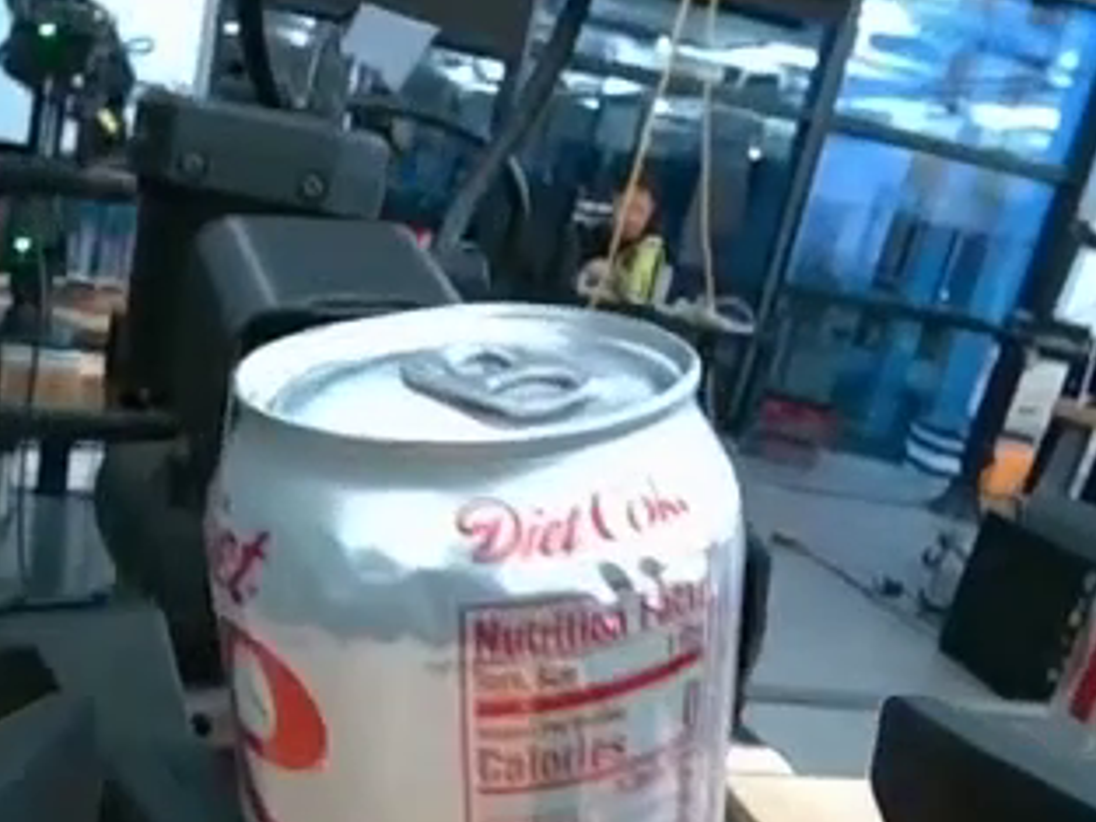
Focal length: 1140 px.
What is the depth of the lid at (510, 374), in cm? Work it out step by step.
True span ~ 5.4 cm
Opposite edges: (236, 374), (695, 374)
Span in the image = 695 - 236 = 459 px
Depth = focal length * true span / span in the image = 1140 * 5.4 / 459 = 13.4 cm
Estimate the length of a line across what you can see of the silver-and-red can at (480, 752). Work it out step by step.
True span ~ 5.6 cm
Opposite edges: (243, 752), (726, 752)
Span in the image = 726 - 243 = 483 px
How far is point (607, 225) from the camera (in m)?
4.199
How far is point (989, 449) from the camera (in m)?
4.871
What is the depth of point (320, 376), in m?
0.136
